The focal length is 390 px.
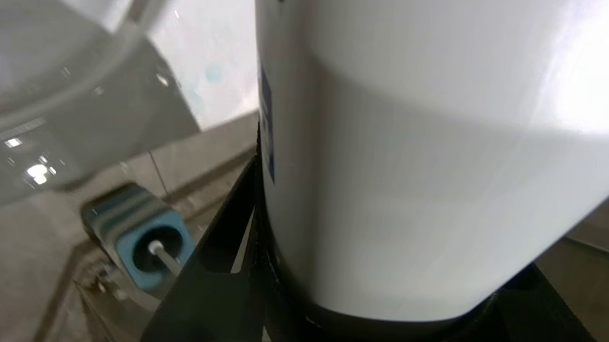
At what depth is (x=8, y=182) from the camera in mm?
244

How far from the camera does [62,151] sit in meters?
0.262

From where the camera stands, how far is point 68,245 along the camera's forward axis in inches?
24.86

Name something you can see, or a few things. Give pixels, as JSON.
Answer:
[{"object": "white bottle", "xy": [449, 149]}]

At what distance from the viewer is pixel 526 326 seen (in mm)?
67

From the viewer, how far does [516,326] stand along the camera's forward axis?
0.067 metres
